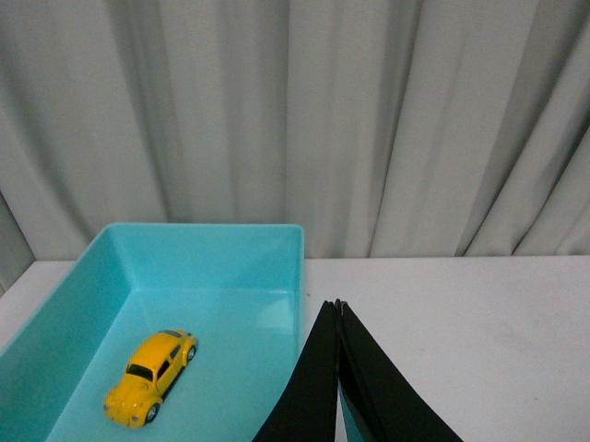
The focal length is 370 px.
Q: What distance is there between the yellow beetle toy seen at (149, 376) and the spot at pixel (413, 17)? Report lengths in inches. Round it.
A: 17 in
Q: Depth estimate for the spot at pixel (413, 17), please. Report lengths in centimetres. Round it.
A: 37 cm
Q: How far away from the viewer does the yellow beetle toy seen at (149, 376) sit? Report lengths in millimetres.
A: 339 mm
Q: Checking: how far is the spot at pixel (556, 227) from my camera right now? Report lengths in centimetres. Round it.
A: 52 cm
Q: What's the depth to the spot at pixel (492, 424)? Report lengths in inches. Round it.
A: 14 in
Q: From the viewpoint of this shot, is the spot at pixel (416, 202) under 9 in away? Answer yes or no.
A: No
